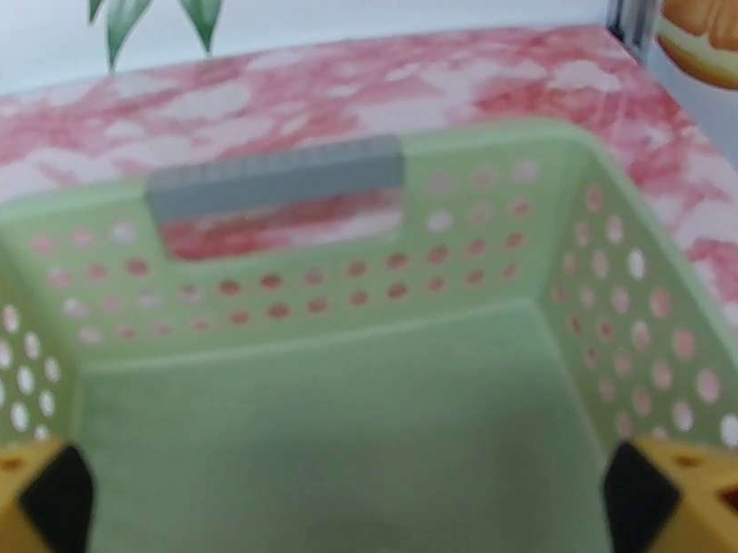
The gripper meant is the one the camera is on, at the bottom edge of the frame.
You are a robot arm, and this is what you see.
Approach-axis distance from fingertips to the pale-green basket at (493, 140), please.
4.5 inches

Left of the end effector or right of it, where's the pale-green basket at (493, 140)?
right

